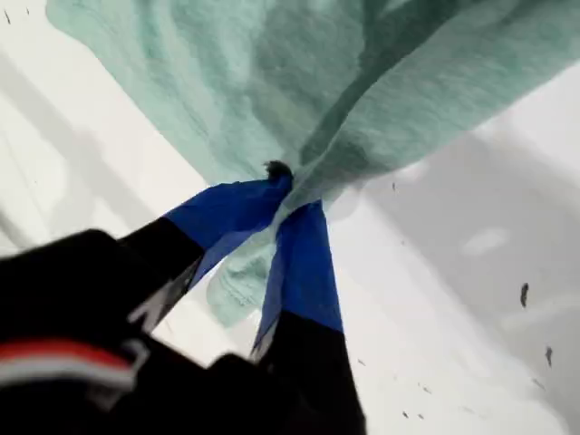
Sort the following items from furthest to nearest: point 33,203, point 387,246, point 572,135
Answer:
point 33,203 → point 387,246 → point 572,135

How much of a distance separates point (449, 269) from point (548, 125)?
0.247 ft

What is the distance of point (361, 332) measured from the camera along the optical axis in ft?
0.817

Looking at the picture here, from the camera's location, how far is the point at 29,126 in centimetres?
28.0

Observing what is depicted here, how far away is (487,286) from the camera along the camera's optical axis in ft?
0.656

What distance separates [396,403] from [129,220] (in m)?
0.200

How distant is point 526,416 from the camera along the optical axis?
227 mm

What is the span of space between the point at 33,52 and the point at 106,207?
9.8 centimetres

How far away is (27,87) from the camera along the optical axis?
26.0 cm

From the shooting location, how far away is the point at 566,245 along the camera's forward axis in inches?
6.85

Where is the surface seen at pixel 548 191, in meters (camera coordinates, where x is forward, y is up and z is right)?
(0.167, 0.010, 0.097)

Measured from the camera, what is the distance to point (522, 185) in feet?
0.559

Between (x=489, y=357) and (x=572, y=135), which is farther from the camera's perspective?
(x=489, y=357)

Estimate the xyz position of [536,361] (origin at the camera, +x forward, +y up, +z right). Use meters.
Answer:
(0.208, -0.066, 0.115)

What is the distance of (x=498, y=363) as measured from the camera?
21.9 centimetres

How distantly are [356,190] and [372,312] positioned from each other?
74 millimetres

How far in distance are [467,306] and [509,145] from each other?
3.23 inches

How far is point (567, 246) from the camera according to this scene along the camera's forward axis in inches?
6.85

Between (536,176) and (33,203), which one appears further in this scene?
(33,203)

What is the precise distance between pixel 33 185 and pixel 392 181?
0.831 ft

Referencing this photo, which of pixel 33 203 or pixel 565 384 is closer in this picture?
pixel 565 384

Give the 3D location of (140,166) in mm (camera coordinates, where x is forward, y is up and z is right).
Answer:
(256, 30, -85)

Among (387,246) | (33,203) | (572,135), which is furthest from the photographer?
(33,203)
